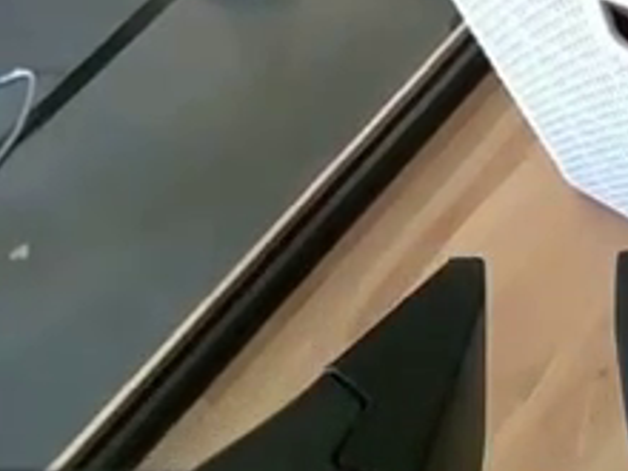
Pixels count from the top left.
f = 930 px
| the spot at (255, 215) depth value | 172.2 cm |
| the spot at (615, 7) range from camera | 26.5 cm |
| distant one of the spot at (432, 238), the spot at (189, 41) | the spot at (189, 41) |
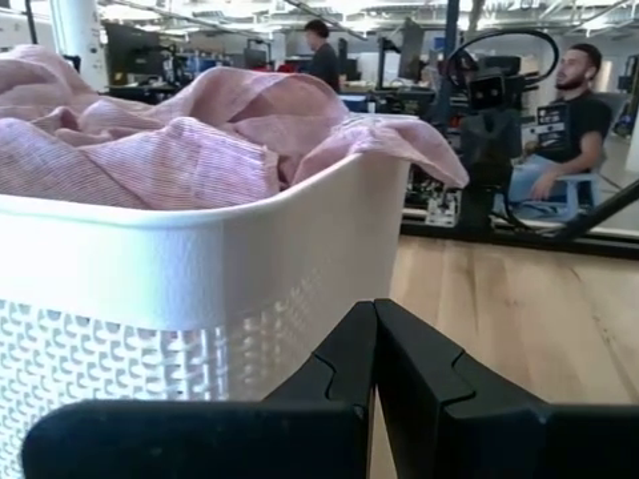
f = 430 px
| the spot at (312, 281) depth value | 12.5 cm |
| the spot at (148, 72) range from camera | 451.7 cm |
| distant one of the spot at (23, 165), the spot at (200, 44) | the spot at (200, 44) |
